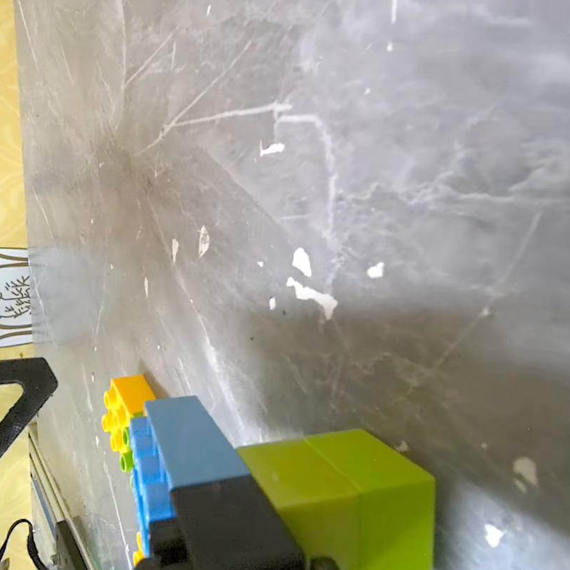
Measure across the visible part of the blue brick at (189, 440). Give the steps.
True span ≈ 1.8 cm
Edges: (158, 451), (220, 431)
Apparent span = √((220 − 158)² + (451 − 431)²) = 65 px
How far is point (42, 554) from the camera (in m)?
0.604
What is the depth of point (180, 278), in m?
0.227
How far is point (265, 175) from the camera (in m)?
0.168
